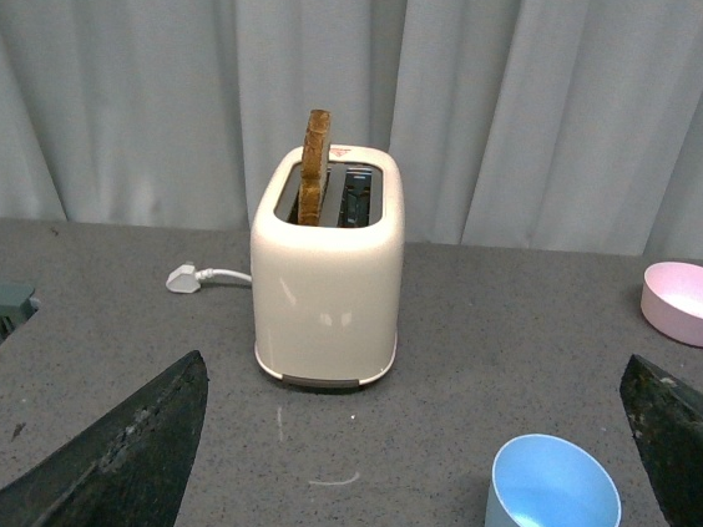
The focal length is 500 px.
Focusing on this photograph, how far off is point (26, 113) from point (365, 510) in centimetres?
63.7

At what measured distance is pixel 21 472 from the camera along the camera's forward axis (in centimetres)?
37.9

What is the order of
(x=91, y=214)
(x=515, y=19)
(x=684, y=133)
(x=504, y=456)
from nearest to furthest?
1. (x=504, y=456)
2. (x=515, y=19)
3. (x=684, y=133)
4. (x=91, y=214)

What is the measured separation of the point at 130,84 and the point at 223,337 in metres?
0.351

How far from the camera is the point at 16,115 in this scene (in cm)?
64.4

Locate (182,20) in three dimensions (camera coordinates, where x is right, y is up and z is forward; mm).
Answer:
(-193, 279, 581)

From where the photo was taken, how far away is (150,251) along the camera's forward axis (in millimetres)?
664

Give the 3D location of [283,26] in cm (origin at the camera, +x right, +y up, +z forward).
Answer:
(-7.7, 27.1, 57.8)

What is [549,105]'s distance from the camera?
595 mm

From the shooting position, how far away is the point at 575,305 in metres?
0.594

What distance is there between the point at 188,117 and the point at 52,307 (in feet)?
0.914

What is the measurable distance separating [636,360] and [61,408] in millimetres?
470

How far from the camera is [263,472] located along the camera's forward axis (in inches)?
15.19

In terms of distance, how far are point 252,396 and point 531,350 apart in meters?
0.292

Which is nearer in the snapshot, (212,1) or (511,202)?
(212,1)

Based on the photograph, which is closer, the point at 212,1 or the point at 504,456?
the point at 504,456

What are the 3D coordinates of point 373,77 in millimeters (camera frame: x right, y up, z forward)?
(27, 227, 615)

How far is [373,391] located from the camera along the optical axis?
1.516 feet

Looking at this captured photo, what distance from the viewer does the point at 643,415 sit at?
9.0 centimetres

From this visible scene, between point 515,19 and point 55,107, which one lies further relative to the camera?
point 55,107

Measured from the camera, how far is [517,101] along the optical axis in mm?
594

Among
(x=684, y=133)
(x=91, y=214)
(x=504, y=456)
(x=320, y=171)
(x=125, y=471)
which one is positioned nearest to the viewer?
(x=125, y=471)

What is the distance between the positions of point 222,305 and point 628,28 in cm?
55.2
